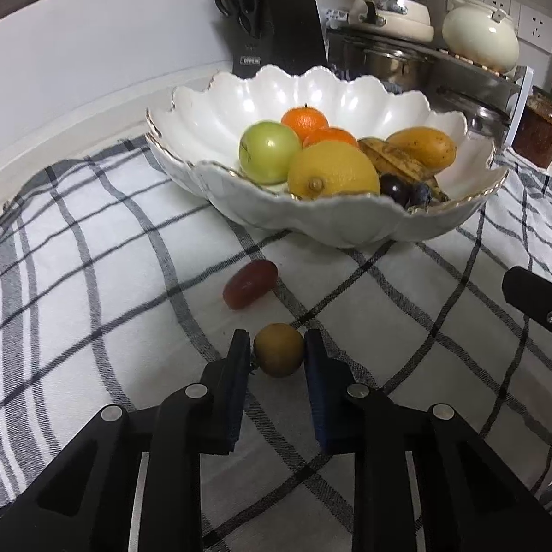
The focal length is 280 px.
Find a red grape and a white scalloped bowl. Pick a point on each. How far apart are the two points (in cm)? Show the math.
Red grape: at (249, 282), depth ≈ 14.8 cm
White scalloped bowl: at (440, 225), depth ≈ 12.9 cm
Offset across the image ≈ 10.4 cm
Depth offset = 14.8 - 12.9 = 1.9 cm
Total distance = sqrt(offset across the image^2 + depth offset^2) = sqrt(10.4^2 + 1.9^2) = 10.6 cm
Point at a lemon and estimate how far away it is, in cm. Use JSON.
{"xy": [333, 174], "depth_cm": 13.4}
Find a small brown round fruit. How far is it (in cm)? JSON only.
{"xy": [278, 355], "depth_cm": 11.0}
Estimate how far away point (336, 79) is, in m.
0.286
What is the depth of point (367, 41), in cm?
38.2
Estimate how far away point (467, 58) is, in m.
0.318
